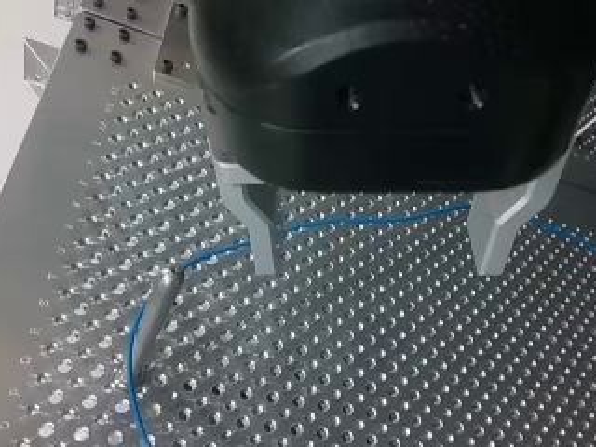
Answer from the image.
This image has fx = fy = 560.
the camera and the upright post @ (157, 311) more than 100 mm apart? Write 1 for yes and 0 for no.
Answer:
1
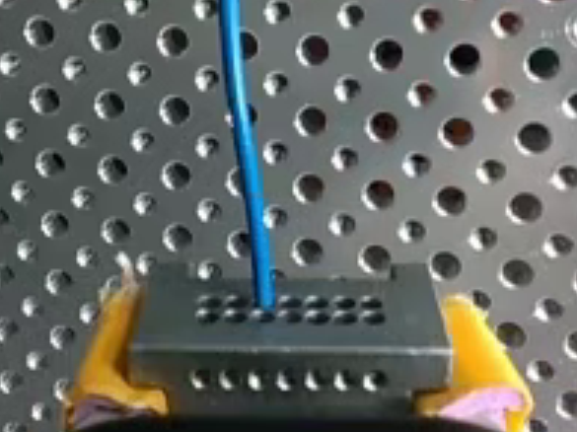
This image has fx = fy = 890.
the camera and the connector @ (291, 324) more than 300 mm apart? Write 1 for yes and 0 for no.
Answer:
0
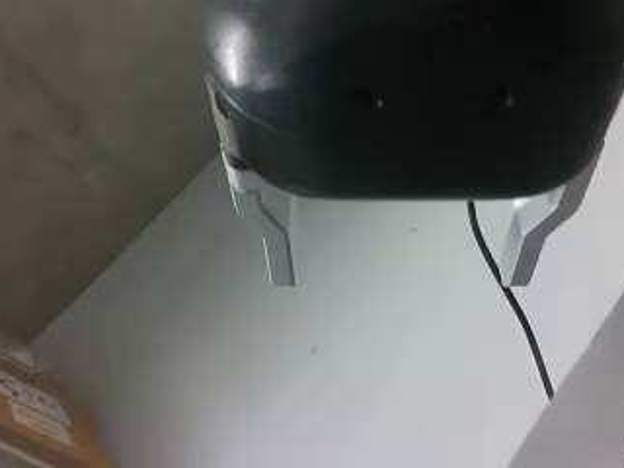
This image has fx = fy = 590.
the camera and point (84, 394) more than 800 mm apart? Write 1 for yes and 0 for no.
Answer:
1
